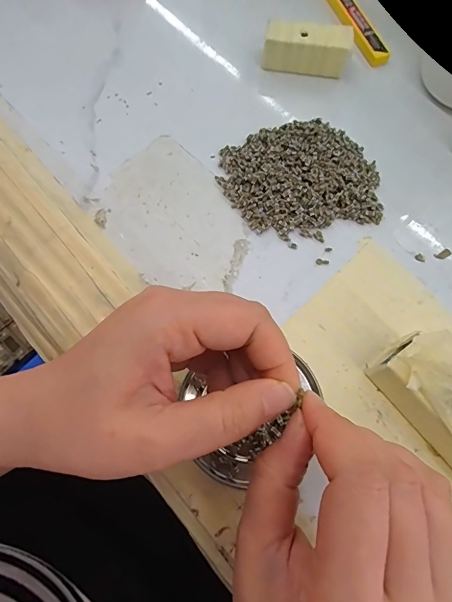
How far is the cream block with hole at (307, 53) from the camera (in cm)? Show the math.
Edge pixels: (264, 42), (352, 52)
True size ≈ 6.9 cm
Size in the image = √((352 - 264)² + (52 - 42)²) = 89 px
Focal length ≈ 380 px
Distance = focal length × true size / size in the image = 380 × 6.9 / 89 = 29.5 cm
